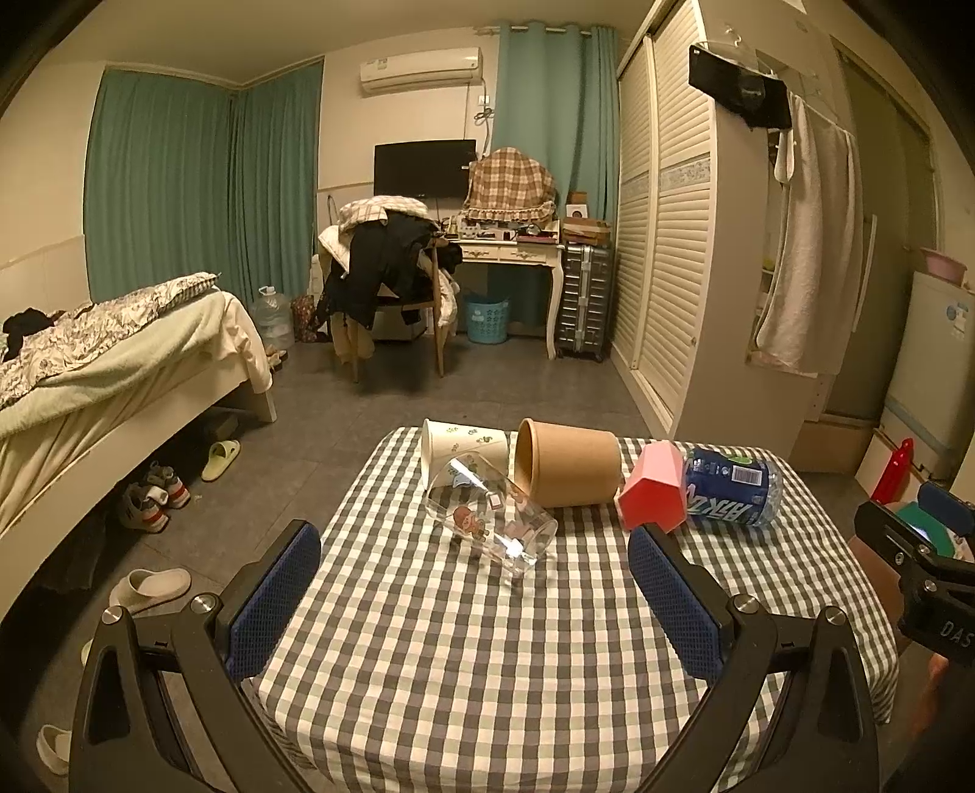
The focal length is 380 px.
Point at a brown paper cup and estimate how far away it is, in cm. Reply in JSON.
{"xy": [563, 466], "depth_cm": 32.6}
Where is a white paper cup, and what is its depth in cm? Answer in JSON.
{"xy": [442, 441], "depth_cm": 36.3}
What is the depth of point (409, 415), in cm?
163.0
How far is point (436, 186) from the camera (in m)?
2.27
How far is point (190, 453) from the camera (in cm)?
127.8
